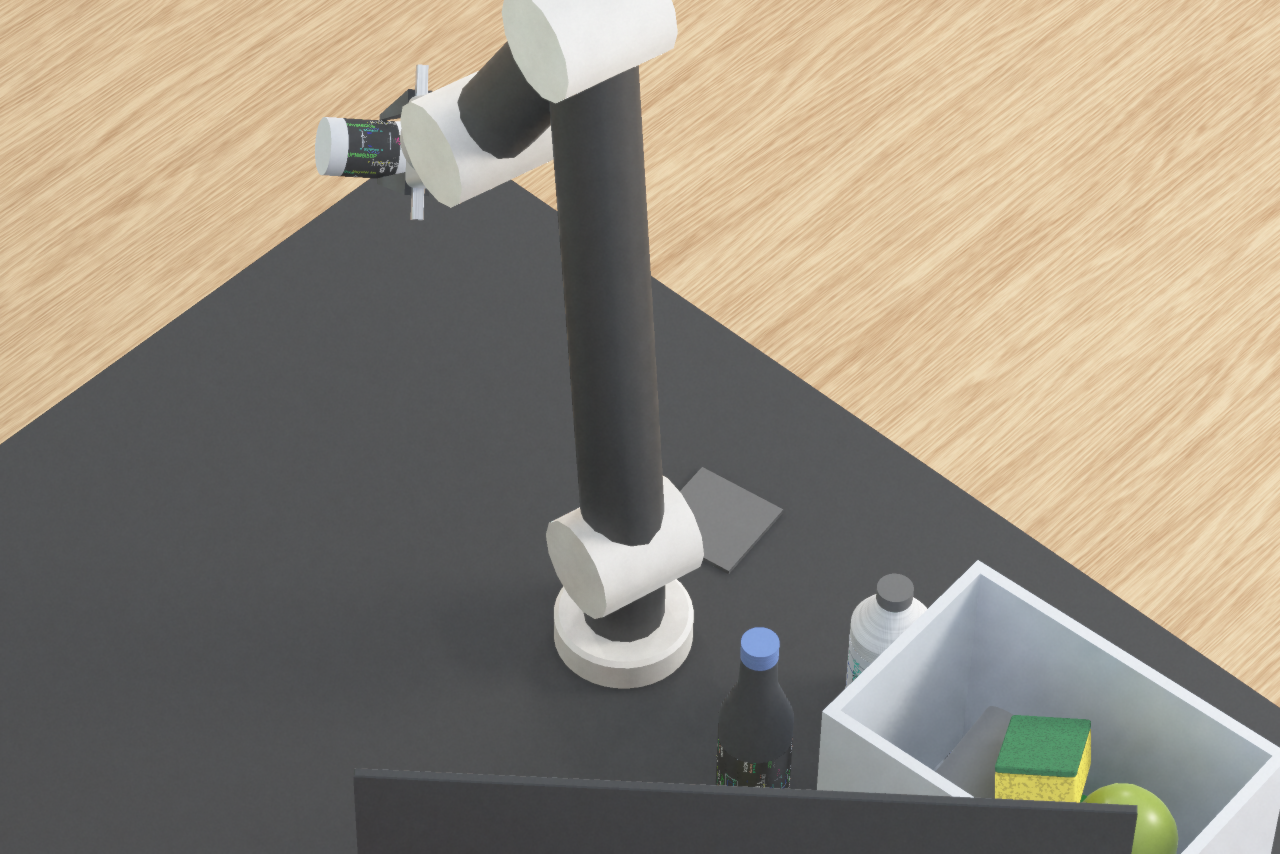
1. The bottle at pixel column 358, row 148 — depth?
(A) 1.22 m
(B) 3.75 m
(C) 0.70 m
(D) 2.14 m
B
2. How far apart, point to point, are point column 650, row 392 and point column 859, row 357?
(A) 0.72 m
(B) 1.33 m
B
3. At what distance from the camera does the sponge at pixel column 1044, row 759 appear?
(A) 5.45 m
(B) 3.44 m
B
4. Of point column 650, row 392 and point column 1123, row 330, which one is farther from the camera?
(A) point column 650, row 392
(B) point column 1123, row 330
B
5. i need the depth for the tile at pixel column 727, row 518
(A) 18.39 m
(B) 40.09 m
(C) 8.43 m
(D) 3.87 m
D
